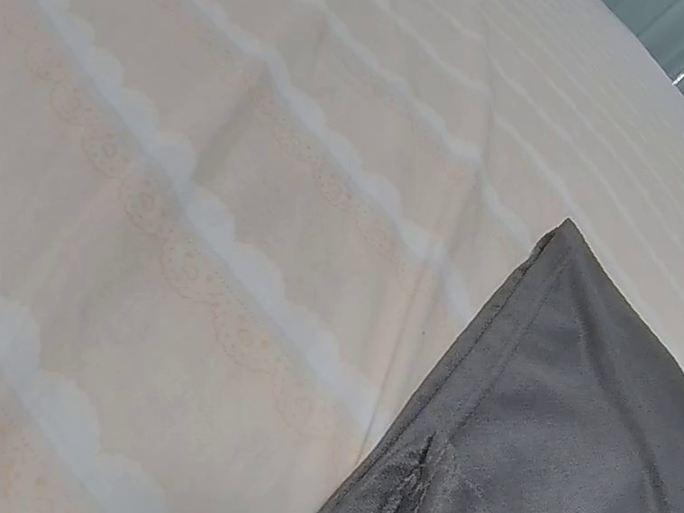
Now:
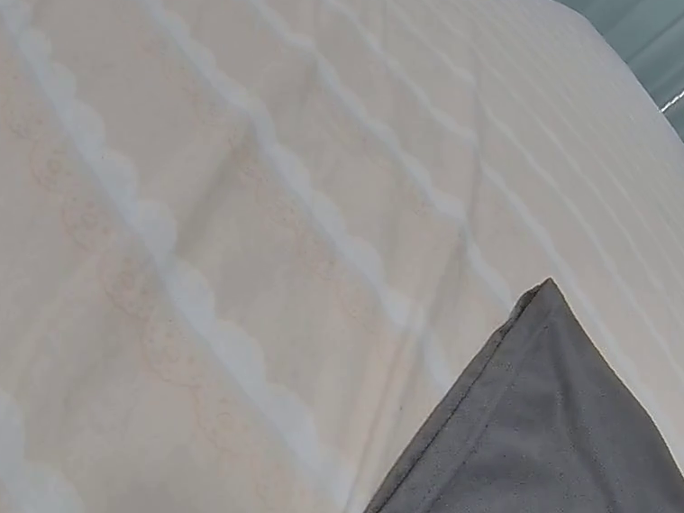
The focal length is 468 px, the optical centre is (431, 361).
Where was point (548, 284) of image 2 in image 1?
[567, 224]
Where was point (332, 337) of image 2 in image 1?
[352, 263]
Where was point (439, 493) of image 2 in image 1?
[464, 417]
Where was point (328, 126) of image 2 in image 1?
[341, 75]
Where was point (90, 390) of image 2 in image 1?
[108, 303]
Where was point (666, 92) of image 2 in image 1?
[676, 66]
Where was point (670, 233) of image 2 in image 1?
out of view
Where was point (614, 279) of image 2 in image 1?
[632, 231]
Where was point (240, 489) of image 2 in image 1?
[259, 403]
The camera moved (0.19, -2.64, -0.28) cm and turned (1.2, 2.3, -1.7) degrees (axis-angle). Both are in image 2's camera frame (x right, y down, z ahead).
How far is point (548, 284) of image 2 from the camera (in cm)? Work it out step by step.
Match in image 1: (567, 224)
Lens distortion: small
With the camera's turn undone = (567, 224) rotated by (-1.2, -2.3, 1.7) degrees = (550, 240)
Disparity in y = 240 - 284 = -44 px
Pixels from centre = 240 - 361 = -121 px
Depth = (focal length * move down - pixels from centre * move ahead) / disparity = (468 * (-2.64) - (-121) * (-0.28)) / (-44) = (-1235.52 - 33.88) / (-44) = -1269.4 / (-44) = 28.9 cm
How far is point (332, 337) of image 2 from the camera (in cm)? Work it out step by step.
Match in image 1: (352, 263)
Lens distortion: small
With the camera's turn undone = (352, 263) rotated by (-1.2, -2.3, 1.7) degrees = (336, 270)
Disparity in y = 270 - 337 = -67 px
Pixels from centre = 270 - 361 = -91 px
Depth = (focal length * move down - pixels from centre * move ahead) / disparity = (468 * (-2.64) - (-91) * (-0.28)) / (-67) = (-1235.52 - 25.48) / (-67) = -1261 / (-67) = 18.8 cm
